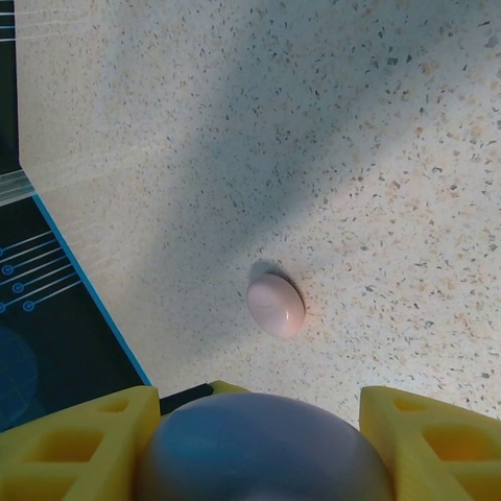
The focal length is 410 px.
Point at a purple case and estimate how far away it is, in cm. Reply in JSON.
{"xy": [259, 450], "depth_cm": 6.7}
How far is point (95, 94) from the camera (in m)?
0.393
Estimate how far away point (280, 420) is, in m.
0.073
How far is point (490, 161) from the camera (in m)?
0.167
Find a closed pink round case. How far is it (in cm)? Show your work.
Pixel: (275, 303)
Edges: (252, 283), (298, 329)
Span in the image = sqrt((298 - 252)^2 + (329 - 283)^2) = 65 px
Real span ≈ 4.7 cm
Distance from the camera = focal length * real span / span in the image = 410 * 4.7 / 65 = 29.6 cm
